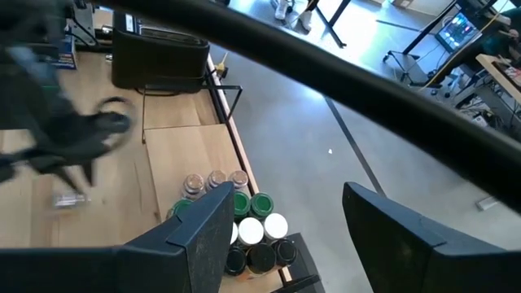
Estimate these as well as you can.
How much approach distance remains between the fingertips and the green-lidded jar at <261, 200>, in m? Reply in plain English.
Counting only the direction the gripper points, the green-lidded jar at <261, 200> is ahead of the jaw tips by 0.323 m.
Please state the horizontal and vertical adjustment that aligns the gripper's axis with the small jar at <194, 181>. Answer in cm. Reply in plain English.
Aligning the claw with the small jar at <194, 181> in the gripper frame takes 14.8 cm left and 18.3 cm down.
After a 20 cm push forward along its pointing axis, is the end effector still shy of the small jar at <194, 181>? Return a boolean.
True
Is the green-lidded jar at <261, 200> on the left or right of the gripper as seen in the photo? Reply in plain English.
In the photo, the green-lidded jar at <261, 200> is found to the left of the gripper.
